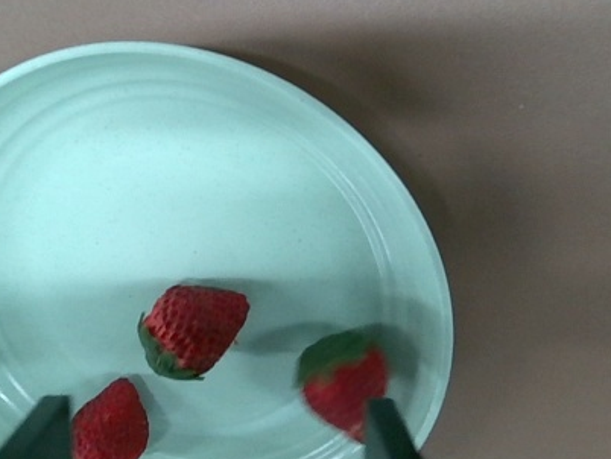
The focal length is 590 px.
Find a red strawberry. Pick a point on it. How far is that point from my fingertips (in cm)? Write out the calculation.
Where the fingertips would meet: pixel (218, 417), depth ≈ 16.4 cm
Red strawberry: pixel (195, 321), depth ≈ 19.6 cm
Ahead = object depth − fingertip depth = 19.6 − 16.4 = 3.2 cm
Right of the fingertips ≈ -1.0 cm
Down from the fingertips ≈ -2.0 cm
Distance = √(ahead² + right² + down²) = √(3.2² + (-1.0)² + (-2.0)²) = 3.9 cm
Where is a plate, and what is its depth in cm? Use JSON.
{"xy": [114, 172], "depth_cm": 21.0}
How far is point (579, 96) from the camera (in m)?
0.180
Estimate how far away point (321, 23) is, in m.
0.184
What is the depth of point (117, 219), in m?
0.216
